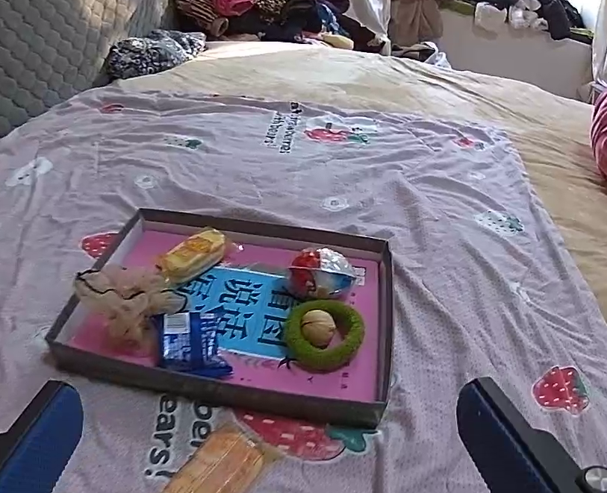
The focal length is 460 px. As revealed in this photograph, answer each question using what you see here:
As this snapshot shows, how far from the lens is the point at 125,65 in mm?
1203

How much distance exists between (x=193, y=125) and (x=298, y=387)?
23.02 inches

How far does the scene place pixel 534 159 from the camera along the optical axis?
2.866 ft

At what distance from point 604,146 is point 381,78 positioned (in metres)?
0.705

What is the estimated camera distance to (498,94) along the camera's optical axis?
131.3 cm

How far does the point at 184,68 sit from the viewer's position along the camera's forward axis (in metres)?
1.264

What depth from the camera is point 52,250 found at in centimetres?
50.4

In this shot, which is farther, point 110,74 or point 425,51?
point 425,51

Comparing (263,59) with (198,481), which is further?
(263,59)

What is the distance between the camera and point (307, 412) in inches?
13.91

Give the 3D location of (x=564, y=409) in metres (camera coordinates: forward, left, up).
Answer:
(0.358, -0.246, -0.150)

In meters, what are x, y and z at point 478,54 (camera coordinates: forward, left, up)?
(2.539, -1.109, 1.196)

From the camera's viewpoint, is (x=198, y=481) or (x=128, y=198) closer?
(x=198, y=481)

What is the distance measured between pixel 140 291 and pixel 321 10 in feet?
6.037

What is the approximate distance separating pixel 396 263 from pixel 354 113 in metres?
0.510

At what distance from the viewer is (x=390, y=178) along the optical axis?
0.689 meters

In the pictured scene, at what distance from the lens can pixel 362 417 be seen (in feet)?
1.147

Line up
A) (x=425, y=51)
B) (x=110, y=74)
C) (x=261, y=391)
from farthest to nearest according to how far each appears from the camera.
1. (x=425, y=51)
2. (x=110, y=74)
3. (x=261, y=391)

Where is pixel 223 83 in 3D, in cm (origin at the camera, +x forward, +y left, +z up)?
(112.8, 20.3, 42.4)

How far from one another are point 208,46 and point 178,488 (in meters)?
1.595

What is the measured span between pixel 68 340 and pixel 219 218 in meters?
0.228

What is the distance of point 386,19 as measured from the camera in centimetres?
232.7

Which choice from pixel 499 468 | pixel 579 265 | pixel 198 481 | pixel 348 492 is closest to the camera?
pixel 499 468
